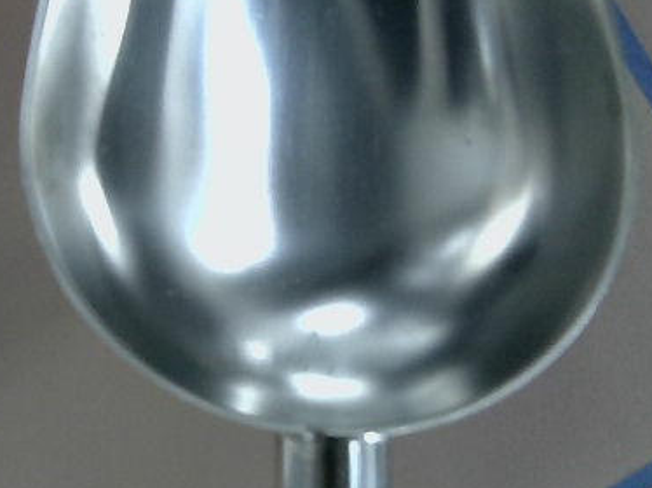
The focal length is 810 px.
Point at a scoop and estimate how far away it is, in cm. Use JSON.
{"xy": [326, 162], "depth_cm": 13.3}
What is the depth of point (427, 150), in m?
0.137
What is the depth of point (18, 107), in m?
0.321
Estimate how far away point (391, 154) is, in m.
0.135
